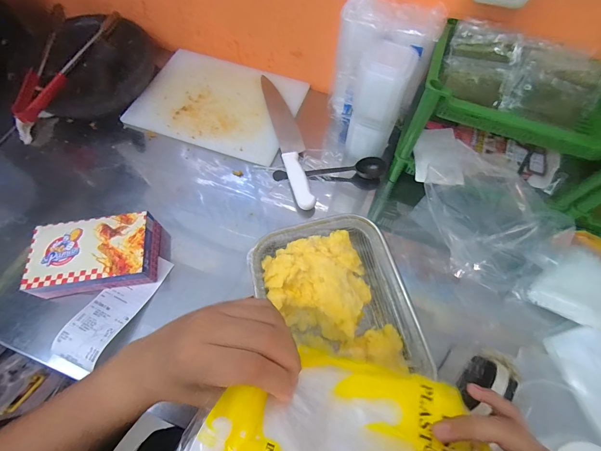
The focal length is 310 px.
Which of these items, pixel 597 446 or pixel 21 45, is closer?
pixel 597 446

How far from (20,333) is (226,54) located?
680mm

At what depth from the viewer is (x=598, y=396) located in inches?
16.69

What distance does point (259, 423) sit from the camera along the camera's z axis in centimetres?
17.5

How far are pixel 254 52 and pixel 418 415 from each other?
2.451ft

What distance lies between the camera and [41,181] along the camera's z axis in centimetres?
65.5

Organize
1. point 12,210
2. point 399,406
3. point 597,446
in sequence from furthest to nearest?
point 12,210 > point 597,446 > point 399,406

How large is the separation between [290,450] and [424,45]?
1.799ft

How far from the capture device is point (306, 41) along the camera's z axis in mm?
646

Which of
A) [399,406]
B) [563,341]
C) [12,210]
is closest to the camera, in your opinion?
[399,406]

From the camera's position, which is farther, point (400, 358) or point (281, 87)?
point (281, 87)

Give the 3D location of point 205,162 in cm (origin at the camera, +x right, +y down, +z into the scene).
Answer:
(-18.9, -12.6, 61.2)

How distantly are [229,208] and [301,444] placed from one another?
0.45 m

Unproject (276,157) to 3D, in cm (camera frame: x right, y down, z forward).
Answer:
(-5.0, -13.9, 63.0)

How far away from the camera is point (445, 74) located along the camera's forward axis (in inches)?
18.73

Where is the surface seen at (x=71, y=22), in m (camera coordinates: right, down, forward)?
(-0.511, -0.452, 0.685)

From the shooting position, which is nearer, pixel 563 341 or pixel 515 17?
pixel 563 341

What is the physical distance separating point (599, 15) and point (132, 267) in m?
0.91

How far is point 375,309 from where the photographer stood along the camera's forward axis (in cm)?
49.4

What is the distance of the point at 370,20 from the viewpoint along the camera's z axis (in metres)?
0.48

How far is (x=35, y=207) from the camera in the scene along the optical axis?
699mm

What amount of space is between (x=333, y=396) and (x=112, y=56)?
0.75m

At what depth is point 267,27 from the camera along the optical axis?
651mm
